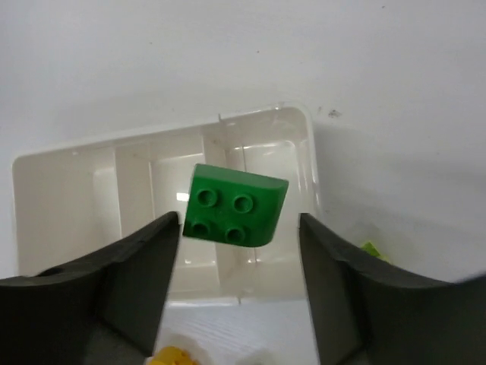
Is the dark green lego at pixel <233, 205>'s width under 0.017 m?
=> no
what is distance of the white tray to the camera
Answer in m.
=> 0.336 m
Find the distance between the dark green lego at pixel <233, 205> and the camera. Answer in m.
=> 0.125 m
